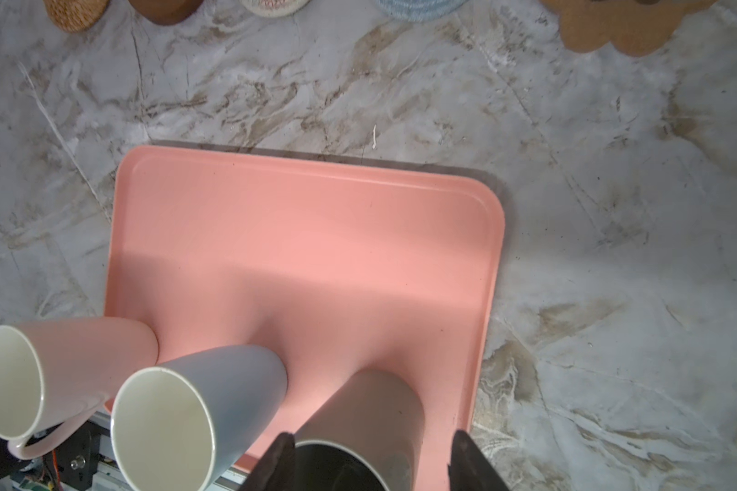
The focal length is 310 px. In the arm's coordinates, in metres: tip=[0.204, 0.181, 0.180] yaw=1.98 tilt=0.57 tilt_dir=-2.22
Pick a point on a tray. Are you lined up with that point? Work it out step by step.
Tray: pixel (302, 248)
Where the gripper would land: (429, 342)
Error right in the image ≈ -0.115 m
Error up in the image ≈ 0.075 m
Image right, in the arm's axes = (cos(yaw), sin(yaw)) = (cos(1.98), sin(1.98)) = (-0.398, 0.917)
Image up, in the arm's axes = (-sin(yaw), cos(yaw)) = (-0.917, -0.398)
Move = error right * image right + error up * image up = -0.115 * (-0.398, 0.917) + 0.075 * (-0.917, -0.398) = (-0.023, -0.135) m
New position = tip + move = (0.204, 0.181) + (-0.023, -0.135) = (0.181, 0.046) m
Length of the move = sqrt((-0.023)^2 + (-0.135)^2) = 0.137 m
Lined up (within 0.02 m)? 0.137 >= 0.02, so no
